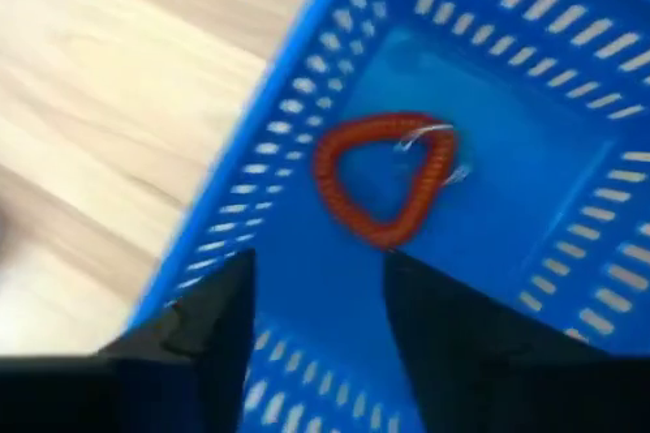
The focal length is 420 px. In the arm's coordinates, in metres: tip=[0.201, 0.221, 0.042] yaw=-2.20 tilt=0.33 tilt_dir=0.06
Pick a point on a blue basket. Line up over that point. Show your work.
Blue basket: pixel (599, 171)
Spot straight below the gripper: (342, 230)
Error right in the picture: about 0.089 m
Error up in the picture: about 0.024 m
Picture right, in the arm's axes = (cos(yaw), sin(yaw)) = (cos(-2.20), sin(-2.20)) = (-0.589, -0.808)
Picture up, in the arm's axes = (-sin(yaw), cos(yaw)) = (0.808, -0.589)
Move = error right * picture right + error up * picture up = 0.089 * (-0.589, -0.808) + 0.024 * (0.808, -0.589) = (-0.033, -0.086) m
Target = tip + move = (0.201, 0.221) + (-0.033, -0.086) = (0.168, 0.135) m
Length of the move = sqrt((-0.033)^2 + (-0.086)^2) = 0.092 m
Lined up before the move (within 0.02 m)? 0.092 >= 0.02, so no
